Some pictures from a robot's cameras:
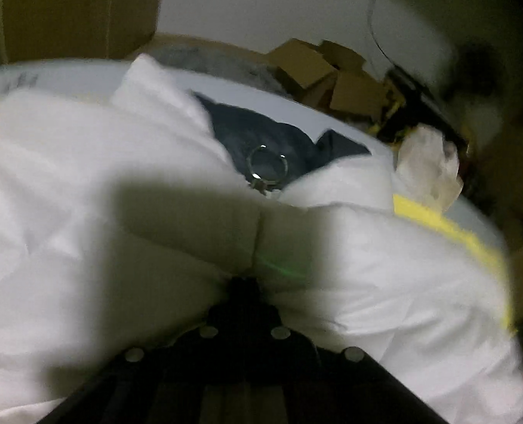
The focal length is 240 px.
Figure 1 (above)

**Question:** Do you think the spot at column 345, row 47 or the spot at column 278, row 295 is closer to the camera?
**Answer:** the spot at column 278, row 295

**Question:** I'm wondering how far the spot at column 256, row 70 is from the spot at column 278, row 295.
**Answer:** roughly 131.2 cm

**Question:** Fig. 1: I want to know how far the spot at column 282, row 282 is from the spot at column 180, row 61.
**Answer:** roughly 127.7 cm

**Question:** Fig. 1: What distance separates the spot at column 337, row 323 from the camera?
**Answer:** roughly 10.7 cm

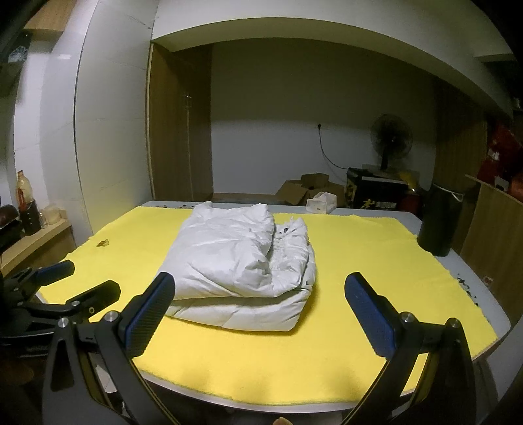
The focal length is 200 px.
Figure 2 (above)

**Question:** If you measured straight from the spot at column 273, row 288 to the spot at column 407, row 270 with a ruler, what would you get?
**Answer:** roughly 38.0 cm

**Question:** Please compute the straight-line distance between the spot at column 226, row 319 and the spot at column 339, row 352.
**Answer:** roughly 19.2 cm

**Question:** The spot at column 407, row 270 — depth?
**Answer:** roughly 40.6 cm

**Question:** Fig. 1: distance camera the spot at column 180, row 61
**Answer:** roughly 99.7 cm

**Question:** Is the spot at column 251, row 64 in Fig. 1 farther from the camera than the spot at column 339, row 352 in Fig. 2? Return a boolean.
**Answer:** true

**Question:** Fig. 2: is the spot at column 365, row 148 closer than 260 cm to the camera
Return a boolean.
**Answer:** true

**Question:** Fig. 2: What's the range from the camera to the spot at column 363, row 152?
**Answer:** roughly 179.4 cm

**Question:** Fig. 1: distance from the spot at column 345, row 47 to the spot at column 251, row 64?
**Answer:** roughly 56.5 cm

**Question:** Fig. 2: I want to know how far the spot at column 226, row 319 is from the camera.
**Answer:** roughly 29.3 cm

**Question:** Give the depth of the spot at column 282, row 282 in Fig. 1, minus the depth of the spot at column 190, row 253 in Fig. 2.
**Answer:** -22.4 cm

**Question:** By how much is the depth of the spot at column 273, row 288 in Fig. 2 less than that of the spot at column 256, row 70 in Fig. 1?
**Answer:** 84.9 cm

